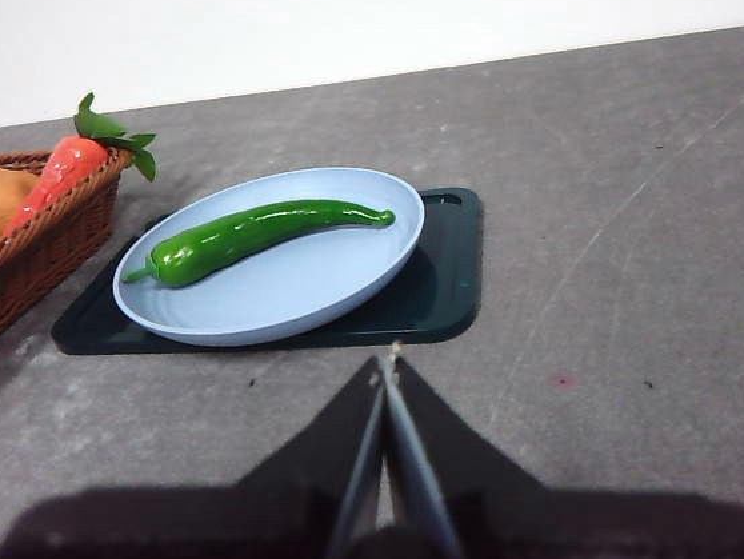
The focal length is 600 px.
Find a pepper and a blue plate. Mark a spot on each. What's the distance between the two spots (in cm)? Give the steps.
Pepper: pixel (262, 238), depth ≈ 40.9 cm
Blue plate: pixel (282, 290), depth ≈ 37.6 cm
Offset in the image plane ≈ 3.9 cm
Depth offset = 40.9 - 37.6 = 3.3 cm
Straight-line distance = √(offset in the image plane² + depth offset²) = √(3.9² + 3.3²) = 5.1 cm
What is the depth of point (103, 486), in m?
0.278
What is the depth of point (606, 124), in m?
0.508
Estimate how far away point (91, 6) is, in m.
0.753
